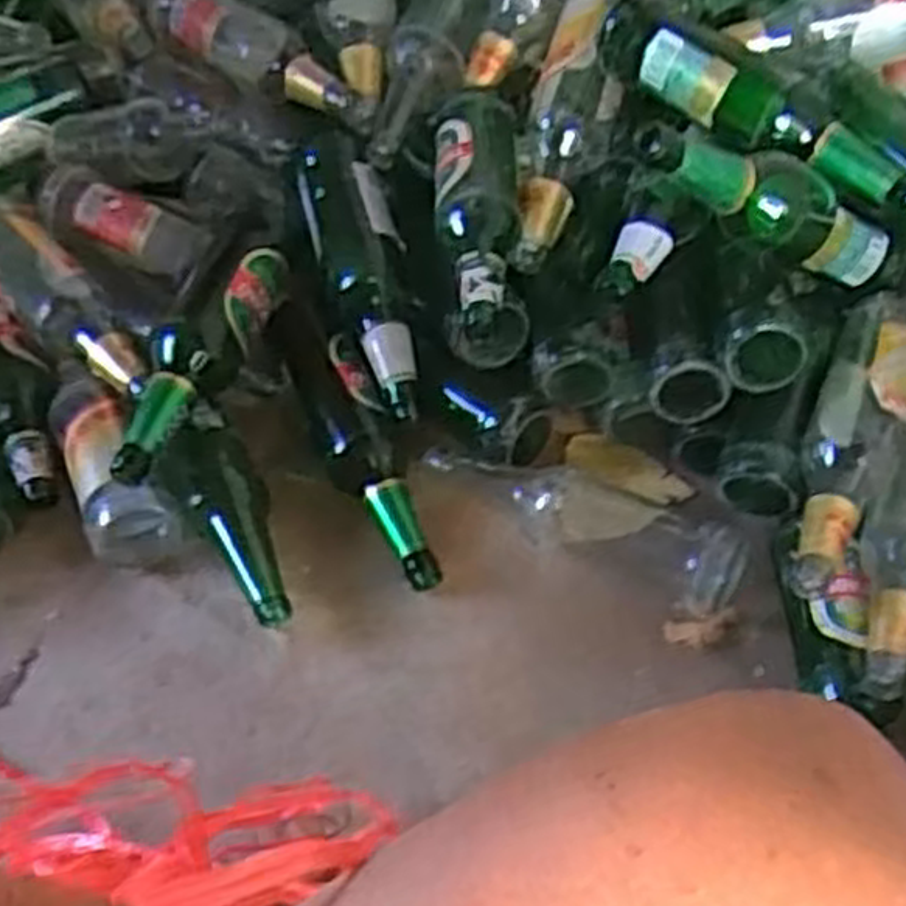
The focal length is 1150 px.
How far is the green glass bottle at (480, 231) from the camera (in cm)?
95.6
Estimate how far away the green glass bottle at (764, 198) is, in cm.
84.5
